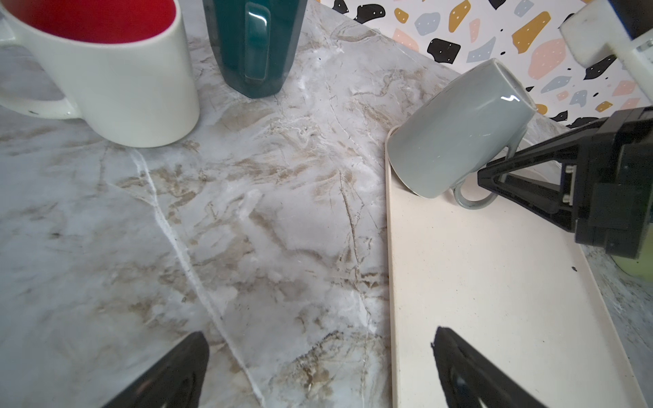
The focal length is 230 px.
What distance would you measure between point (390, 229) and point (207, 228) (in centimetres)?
15.5

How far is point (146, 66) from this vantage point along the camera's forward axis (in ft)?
0.439

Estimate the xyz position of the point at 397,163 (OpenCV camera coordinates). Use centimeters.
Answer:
(7.7, -4.7, 23.6)

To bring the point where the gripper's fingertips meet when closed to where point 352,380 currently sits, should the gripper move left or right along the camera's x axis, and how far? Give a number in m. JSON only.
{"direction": "right", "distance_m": 0.021}

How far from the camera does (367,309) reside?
0.187 metres

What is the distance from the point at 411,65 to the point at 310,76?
186 mm

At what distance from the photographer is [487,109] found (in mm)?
176

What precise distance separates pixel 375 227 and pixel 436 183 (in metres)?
0.073

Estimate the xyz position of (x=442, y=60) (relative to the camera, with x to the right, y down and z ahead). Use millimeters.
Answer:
(221, -263, 421)

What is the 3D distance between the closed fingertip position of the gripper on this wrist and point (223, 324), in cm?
9.2

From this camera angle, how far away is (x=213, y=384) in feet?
0.463

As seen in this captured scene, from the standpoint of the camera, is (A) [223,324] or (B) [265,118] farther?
(B) [265,118]

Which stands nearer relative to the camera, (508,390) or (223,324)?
(508,390)

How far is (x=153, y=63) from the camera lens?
0.135 m

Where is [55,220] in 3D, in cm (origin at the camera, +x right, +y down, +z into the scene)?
(-17.6, 0.4, 15.1)

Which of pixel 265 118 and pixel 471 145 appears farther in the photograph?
pixel 265 118

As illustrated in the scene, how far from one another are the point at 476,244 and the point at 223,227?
25.4 centimetres

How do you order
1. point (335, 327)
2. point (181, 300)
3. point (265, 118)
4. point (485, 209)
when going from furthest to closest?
point (485, 209) > point (265, 118) > point (335, 327) > point (181, 300)

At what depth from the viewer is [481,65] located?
18.1 cm

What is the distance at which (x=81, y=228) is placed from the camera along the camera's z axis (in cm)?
15.3

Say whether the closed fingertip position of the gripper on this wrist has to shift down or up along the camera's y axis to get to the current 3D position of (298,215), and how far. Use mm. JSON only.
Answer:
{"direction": "up", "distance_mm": 48}

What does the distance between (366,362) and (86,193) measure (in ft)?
0.762

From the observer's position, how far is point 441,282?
21.5 centimetres

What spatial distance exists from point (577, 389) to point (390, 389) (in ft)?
0.644

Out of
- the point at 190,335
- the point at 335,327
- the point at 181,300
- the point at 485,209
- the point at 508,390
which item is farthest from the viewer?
the point at 485,209

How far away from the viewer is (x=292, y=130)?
239 millimetres

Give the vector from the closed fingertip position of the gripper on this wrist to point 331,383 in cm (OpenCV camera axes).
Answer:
(0.6, 6.1, 6.4)
